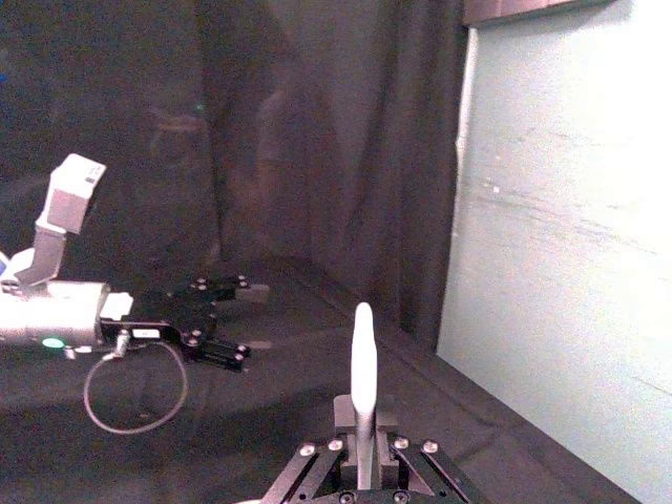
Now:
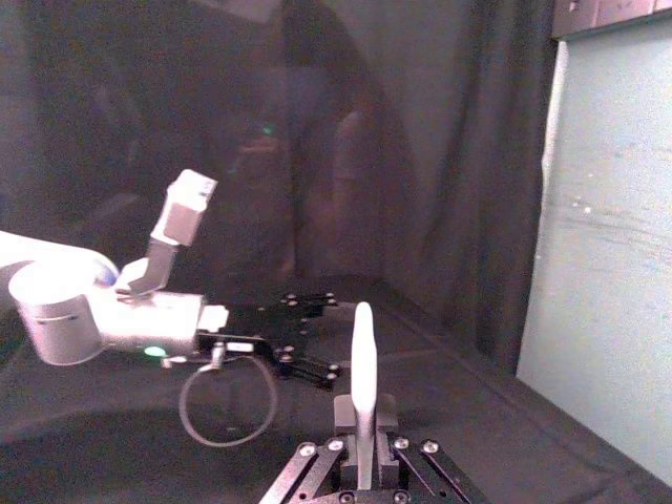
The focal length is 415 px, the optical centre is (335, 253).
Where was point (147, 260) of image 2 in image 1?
[34, 250]
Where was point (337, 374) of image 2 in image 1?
[245, 355]
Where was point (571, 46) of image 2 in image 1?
[481, 34]
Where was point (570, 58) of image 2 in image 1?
[480, 45]
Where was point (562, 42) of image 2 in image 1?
[472, 29]
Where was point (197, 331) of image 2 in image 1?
[100, 320]
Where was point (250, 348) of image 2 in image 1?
[157, 334]
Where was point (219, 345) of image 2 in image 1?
[123, 333]
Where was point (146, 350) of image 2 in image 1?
[44, 342]
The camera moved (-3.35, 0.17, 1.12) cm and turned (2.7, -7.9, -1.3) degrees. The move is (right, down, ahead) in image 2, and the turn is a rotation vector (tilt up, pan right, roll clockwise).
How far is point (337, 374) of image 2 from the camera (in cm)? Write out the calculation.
Match in image 1: (245, 355)
Lens distortion: small
Corrected for the turn = (245, 355) rotated by (-2.7, 7.9, 1.3) degrees = (300, 372)
Disparity in x = 300 - 337 = -37 px
Pixels from centre = 300 - 335 = -35 px
Depth = (focal length * move right - pixels from centre * move ahead) / disparity = (415 * (-3.35) - (-35) * 1.12) / (-37) = (-1390.25 - (-39.2)) / (-37) = -1351.05 / (-37) = 36.5 cm
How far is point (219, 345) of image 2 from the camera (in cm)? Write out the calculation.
Match in image 1: (123, 333)
Lens distortion: small
Corrected for the turn = (123, 333) rotated by (-2.7, 7.9, 1.3) degrees = (187, 344)
Disparity in x = 187 - 219 = -32 px
Pixels from centre = 187 - 335 = -148 px
Depth = (focal length * move right - pixels from centre * move ahead) / disparity = (415 * (-3.35) - (-148) * 1.12) / (-32) = (-1390.25 - (-165.76)) / (-32) = -1224.49 / (-32) = 38.3 cm
